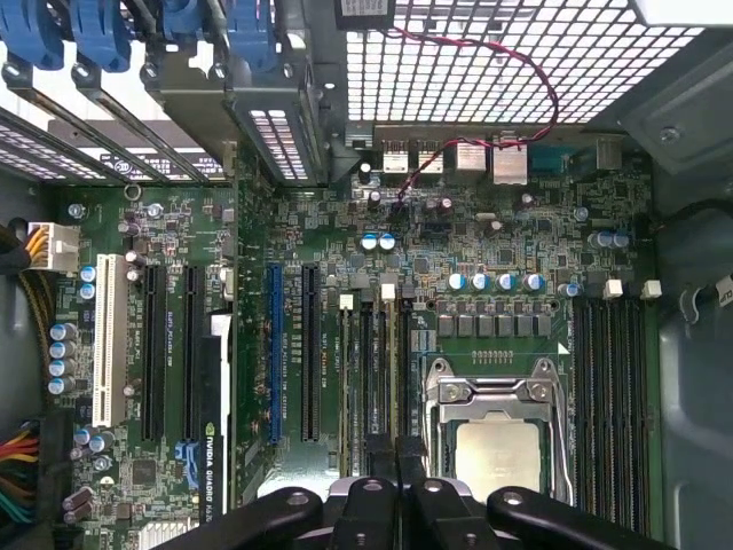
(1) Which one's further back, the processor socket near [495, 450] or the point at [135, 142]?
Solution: processor socket near [495, 450]
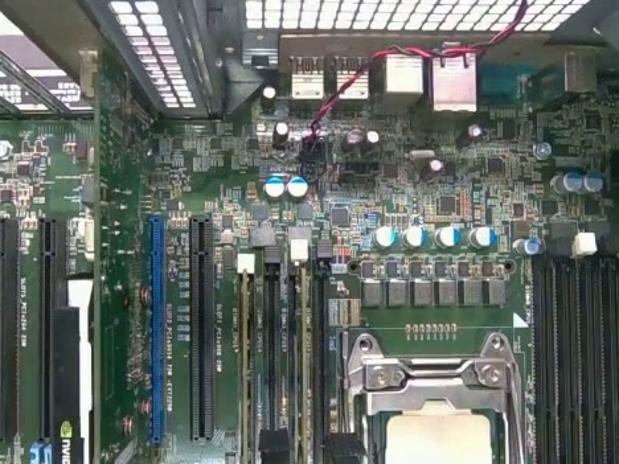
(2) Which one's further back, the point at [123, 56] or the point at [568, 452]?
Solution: point at [568, 452]
